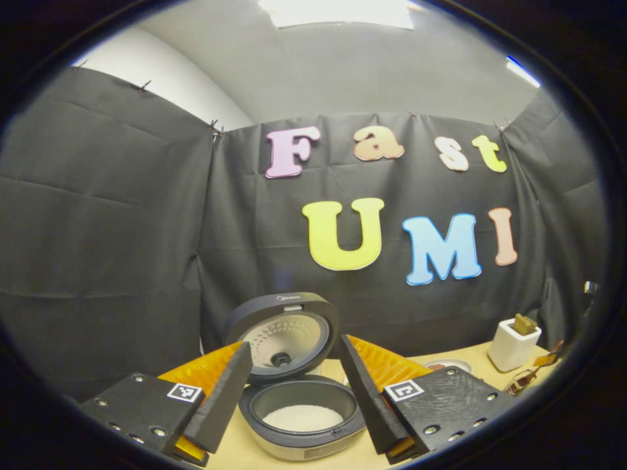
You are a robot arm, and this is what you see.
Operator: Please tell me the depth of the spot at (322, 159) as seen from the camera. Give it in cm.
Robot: About 103.3 cm.
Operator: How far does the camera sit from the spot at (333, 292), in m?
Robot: The spot at (333, 292) sits about 0.864 m away.
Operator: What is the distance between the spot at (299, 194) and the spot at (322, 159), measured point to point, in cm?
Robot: Roughly 25.3 cm in a straight line.
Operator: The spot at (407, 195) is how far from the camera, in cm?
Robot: About 89.6 cm.
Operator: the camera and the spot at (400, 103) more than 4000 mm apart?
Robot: no
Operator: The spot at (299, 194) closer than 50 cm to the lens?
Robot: no
